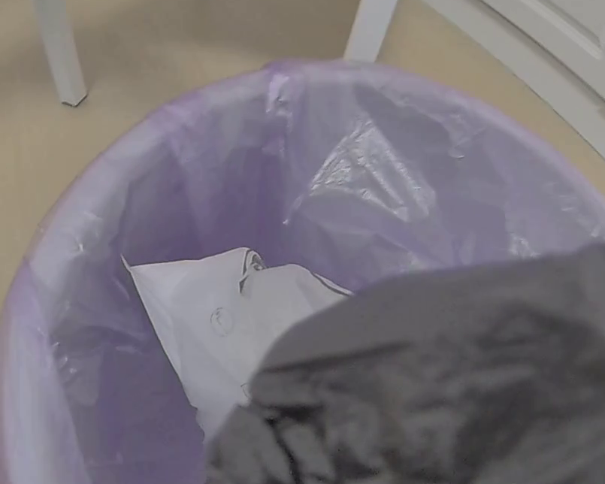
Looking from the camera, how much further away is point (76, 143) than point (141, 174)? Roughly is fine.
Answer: ~29 centimetres
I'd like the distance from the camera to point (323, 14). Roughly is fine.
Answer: ~64 centimetres
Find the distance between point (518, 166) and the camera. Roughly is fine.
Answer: ~16 centimetres
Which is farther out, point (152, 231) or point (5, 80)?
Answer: point (5, 80)
